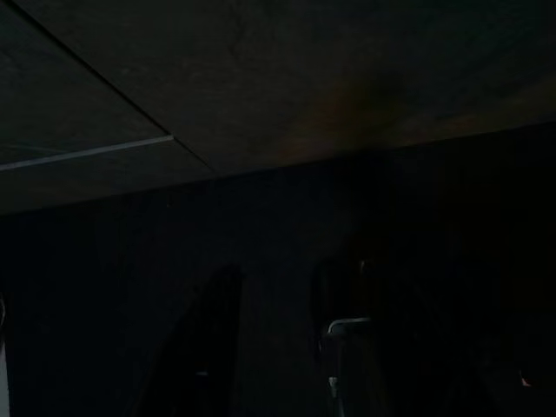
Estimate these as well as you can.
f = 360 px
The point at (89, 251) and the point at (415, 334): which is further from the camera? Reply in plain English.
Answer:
I'd go with the point at (89, 251).
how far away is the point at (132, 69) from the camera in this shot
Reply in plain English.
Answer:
That's 0.209 meters.
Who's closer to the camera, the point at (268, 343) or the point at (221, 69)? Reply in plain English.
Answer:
the point at (221, 69)
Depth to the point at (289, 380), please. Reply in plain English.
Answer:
The camera is 0.642 meters from the point at (289, 380).
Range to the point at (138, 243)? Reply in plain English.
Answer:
Roughly 0.670 meters from the viewpoint.
